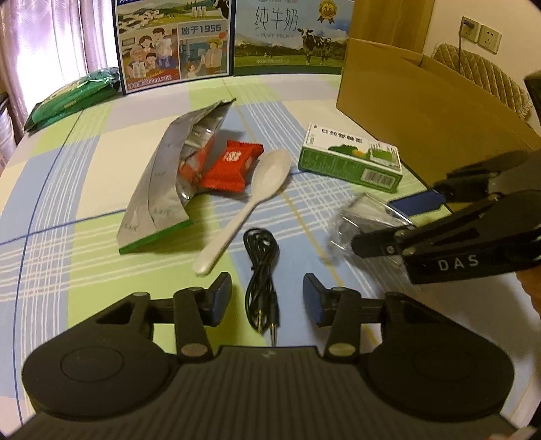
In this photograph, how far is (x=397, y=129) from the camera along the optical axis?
290mm

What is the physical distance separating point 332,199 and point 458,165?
15.6 cm

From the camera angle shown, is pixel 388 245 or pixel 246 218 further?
pixel 246 218

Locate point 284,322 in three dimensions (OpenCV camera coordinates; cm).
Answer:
(1.0, 7.2, 16.2)

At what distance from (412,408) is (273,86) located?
1.611 ft

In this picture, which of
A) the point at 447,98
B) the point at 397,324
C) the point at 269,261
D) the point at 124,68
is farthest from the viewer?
the point at 124,68

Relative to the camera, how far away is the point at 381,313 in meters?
0.089

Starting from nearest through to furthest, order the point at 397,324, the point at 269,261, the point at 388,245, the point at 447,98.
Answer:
the point at 397,324
the point at 388,245
the point at 269,261
the point at 447,98

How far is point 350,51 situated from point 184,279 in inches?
14.60

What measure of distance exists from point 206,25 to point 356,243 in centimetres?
44.9

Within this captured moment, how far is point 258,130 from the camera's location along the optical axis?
31.8 centimetres

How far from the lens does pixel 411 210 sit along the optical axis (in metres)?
0.188

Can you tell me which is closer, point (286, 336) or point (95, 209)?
point (286, 336)

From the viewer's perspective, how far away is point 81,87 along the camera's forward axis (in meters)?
0.323

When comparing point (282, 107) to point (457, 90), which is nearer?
point (457, 90)

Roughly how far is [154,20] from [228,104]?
0.274 m

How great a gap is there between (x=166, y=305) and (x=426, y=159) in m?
0.309

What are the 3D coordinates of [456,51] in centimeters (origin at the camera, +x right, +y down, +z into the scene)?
(64.7, -56.9, 54.4)

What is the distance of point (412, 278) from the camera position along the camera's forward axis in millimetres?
108

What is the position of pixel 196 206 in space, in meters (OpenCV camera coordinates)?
(-0.067, -0.010, 0.227)

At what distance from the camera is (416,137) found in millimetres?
265

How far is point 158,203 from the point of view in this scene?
0.553ft

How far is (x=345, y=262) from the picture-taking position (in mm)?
198
